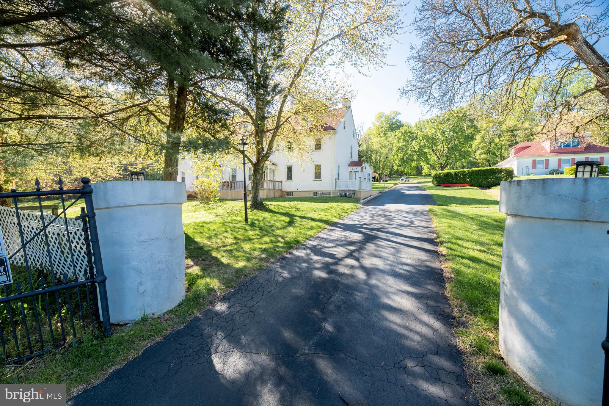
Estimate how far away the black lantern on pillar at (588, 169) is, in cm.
213.3
